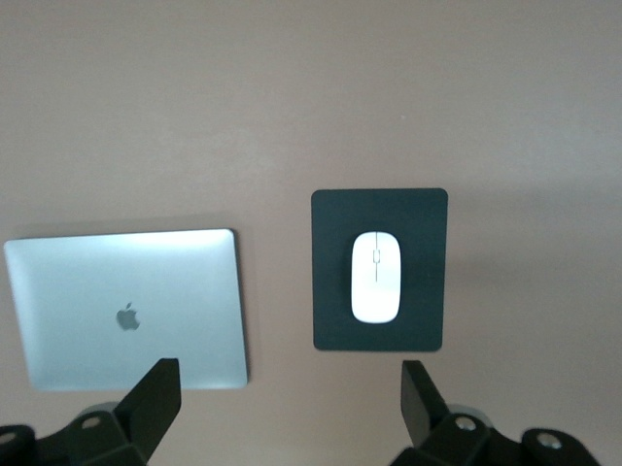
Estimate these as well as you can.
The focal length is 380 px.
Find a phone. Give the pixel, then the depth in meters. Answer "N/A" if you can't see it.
N/A
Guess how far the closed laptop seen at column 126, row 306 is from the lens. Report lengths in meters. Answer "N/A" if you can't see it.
0.489 m
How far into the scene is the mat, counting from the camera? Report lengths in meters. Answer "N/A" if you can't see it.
0.484 m
